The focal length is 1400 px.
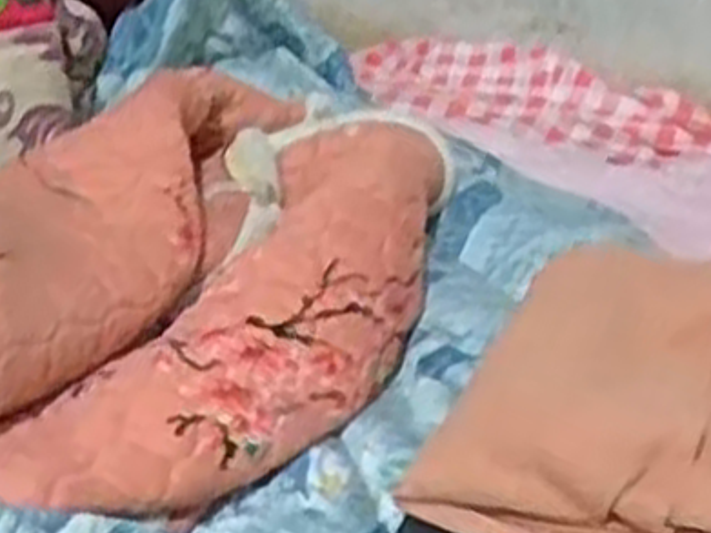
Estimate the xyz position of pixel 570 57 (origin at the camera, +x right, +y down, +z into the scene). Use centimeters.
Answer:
(19.0, -18.5, 123.9)

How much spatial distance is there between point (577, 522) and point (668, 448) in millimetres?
50

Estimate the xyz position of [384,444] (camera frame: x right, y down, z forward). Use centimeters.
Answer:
(1.6, 9.7, 75.9)

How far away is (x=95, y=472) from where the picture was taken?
717 mm

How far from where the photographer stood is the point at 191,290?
84.5 cm

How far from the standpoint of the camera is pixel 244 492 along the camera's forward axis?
29.65 inches

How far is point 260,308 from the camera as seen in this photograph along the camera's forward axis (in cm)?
78.5

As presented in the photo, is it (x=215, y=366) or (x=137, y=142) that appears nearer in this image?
(x=215, y=366)

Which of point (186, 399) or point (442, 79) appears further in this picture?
point (442, 79)

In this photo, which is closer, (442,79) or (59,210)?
(59,210)

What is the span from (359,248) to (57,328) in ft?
0.587

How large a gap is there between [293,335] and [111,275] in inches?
4.23

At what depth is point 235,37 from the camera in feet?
3.790

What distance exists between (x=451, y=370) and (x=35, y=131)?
0.338 meters

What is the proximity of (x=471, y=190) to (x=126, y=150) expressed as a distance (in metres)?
0.245

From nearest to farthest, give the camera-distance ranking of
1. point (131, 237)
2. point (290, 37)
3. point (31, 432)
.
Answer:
point (31, 432), point (131, 237), point (290, 37)

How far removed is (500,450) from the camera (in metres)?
0.598

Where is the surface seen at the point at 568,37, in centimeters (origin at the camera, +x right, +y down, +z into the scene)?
(19.4, -20.9, 127.8)

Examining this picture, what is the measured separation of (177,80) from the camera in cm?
89.1

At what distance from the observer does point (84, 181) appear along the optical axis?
0.842 metres

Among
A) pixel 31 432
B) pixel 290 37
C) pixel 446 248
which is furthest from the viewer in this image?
pixel 290 37

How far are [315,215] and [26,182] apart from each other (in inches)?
6.83

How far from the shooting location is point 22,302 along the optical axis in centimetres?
73.2
